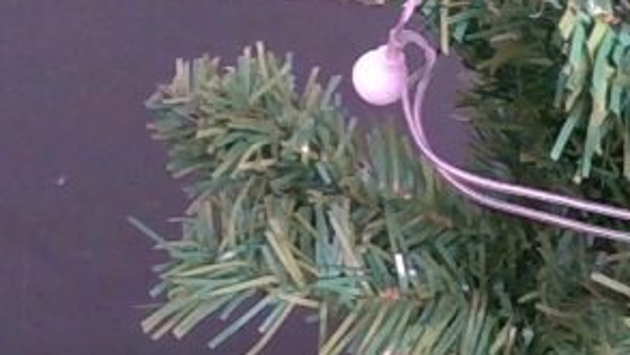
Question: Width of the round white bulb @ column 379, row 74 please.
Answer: 1.5 centimetres

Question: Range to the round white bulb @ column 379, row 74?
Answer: 23.0 centimetres

